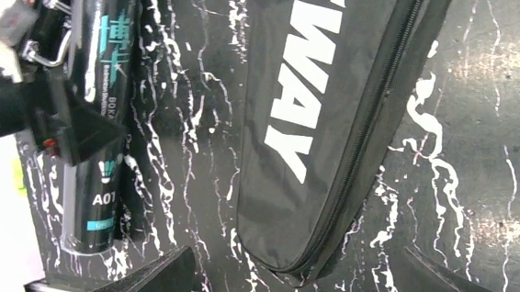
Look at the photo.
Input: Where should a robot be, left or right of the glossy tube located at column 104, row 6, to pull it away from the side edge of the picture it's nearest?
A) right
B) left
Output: A
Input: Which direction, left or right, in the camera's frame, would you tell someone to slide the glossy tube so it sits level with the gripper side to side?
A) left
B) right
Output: B
